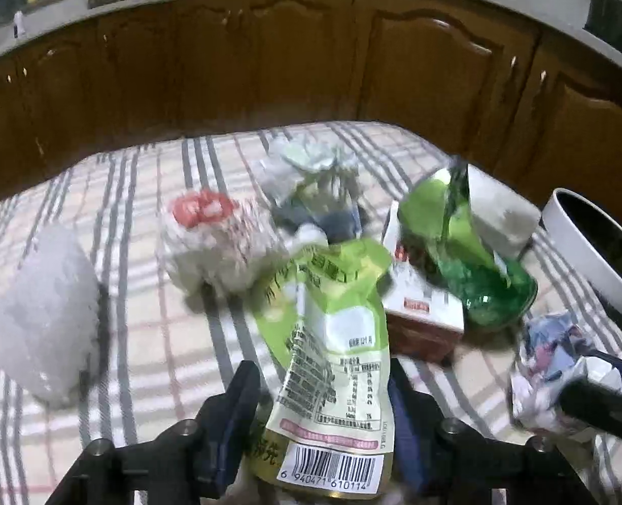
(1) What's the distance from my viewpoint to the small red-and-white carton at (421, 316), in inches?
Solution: Approximately 5.6 inches.
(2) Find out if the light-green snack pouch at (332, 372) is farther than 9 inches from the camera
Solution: No.
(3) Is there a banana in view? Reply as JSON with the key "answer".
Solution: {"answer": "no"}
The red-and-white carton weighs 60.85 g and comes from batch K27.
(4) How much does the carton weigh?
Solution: The carton weighs 60.85 g.
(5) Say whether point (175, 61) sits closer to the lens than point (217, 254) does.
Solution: No.
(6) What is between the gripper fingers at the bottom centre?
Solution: A green and white pouch
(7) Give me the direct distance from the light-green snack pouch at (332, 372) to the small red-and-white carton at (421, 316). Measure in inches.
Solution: Approximately 2.1 inches.
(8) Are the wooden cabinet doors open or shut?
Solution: The wooden cabinet doors are shut.
